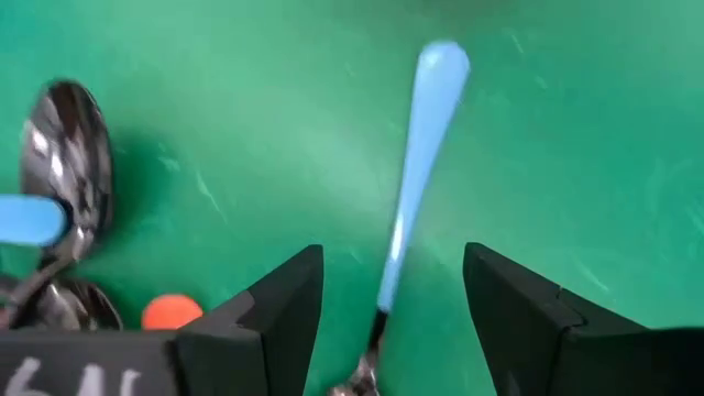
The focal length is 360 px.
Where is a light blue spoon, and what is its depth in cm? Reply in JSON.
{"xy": [33, 216], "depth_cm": 12.4}
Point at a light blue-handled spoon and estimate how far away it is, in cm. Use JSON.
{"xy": [443, 61], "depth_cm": 15.1}
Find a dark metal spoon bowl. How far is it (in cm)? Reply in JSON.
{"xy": [67, 154], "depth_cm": 11.8}
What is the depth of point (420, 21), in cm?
16.0
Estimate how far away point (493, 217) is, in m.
0.15
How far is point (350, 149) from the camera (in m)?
0.15
